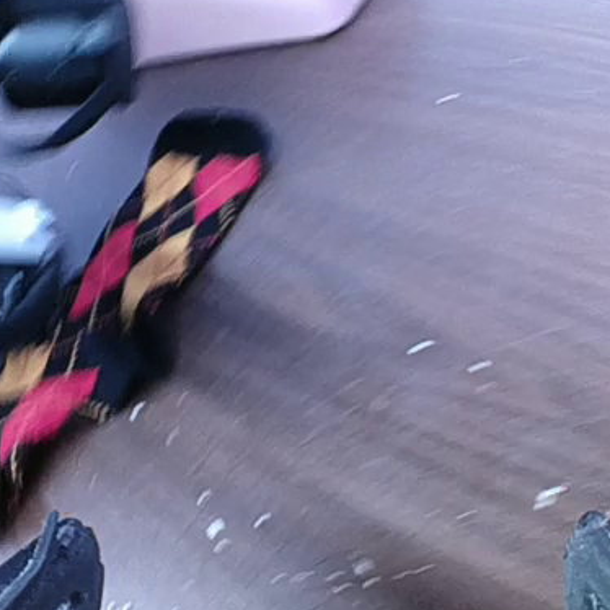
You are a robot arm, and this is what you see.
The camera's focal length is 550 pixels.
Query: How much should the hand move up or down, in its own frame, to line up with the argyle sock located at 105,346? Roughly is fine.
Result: Down by 3 cm
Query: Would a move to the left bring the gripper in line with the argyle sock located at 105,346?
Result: Yes
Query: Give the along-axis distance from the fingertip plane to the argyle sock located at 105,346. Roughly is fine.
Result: Around 12 cm
